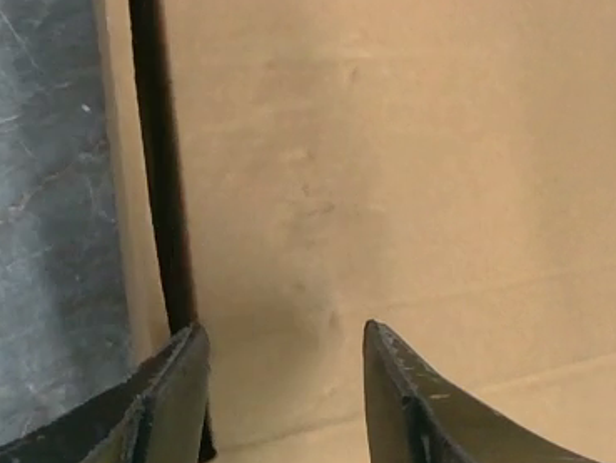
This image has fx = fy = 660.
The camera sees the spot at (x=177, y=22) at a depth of 0.156 m.
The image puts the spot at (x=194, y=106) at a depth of 0.158 m.
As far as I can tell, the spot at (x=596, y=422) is 0.199 m from the camera.
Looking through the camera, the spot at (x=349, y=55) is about 0.172 m away.
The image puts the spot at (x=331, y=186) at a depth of 0.170 m.
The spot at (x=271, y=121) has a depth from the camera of 0.164 m.
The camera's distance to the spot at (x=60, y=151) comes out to 0.191 m.
